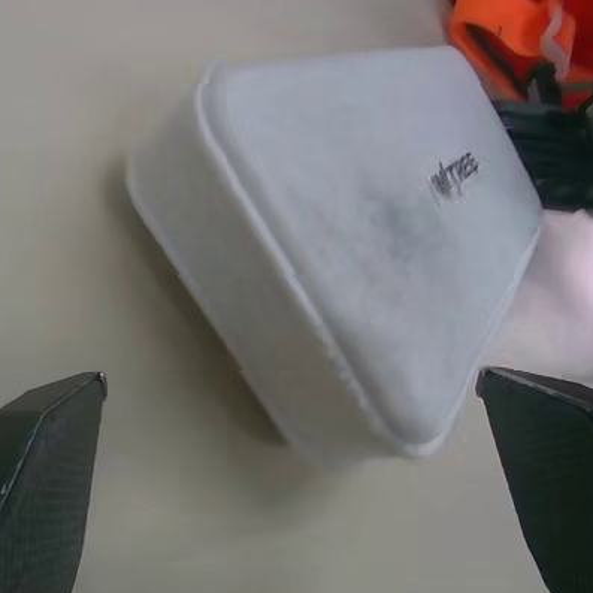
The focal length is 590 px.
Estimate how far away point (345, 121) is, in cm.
13.0
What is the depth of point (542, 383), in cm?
8.5
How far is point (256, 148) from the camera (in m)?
0.105
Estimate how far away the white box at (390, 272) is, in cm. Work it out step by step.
True span ~ 8.0 cm
Endpoints: (256, 65), (467, 390)
Apparent span = sqrt((467 - 256)**2 + (390 - 65)**2) = 387 px
Distance = focal length * true span / apparent span = 590 * 8.0 / 387 = 12.2 cm
